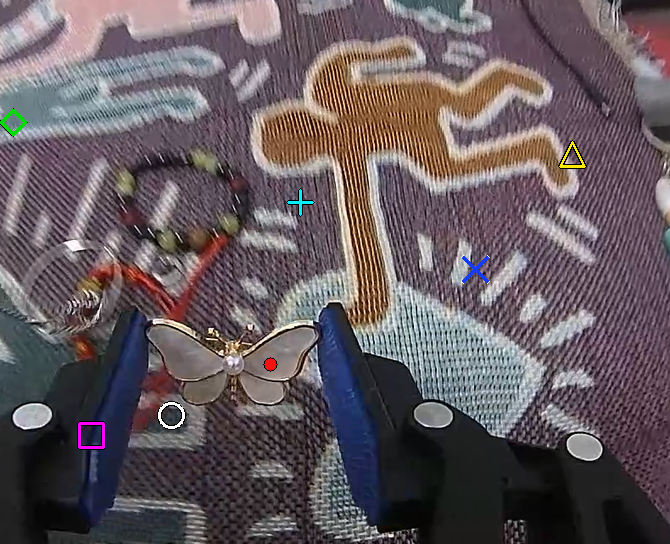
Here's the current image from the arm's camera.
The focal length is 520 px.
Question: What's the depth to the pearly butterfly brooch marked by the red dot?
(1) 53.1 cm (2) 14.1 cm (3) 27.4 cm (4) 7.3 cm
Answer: 2

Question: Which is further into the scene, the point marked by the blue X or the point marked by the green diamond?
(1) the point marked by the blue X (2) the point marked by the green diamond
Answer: 2

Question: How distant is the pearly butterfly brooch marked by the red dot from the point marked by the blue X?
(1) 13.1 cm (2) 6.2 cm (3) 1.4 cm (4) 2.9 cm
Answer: 1

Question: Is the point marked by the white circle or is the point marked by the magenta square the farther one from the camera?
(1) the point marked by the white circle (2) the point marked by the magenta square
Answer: 1

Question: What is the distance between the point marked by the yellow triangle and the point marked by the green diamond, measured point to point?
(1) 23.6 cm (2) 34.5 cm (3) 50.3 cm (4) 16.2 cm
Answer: 2

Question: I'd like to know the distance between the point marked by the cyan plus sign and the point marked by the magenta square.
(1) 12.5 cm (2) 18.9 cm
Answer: 2

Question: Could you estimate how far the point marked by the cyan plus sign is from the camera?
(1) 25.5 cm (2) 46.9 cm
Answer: 1

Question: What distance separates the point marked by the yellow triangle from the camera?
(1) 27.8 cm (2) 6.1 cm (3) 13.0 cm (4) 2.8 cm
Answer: 1

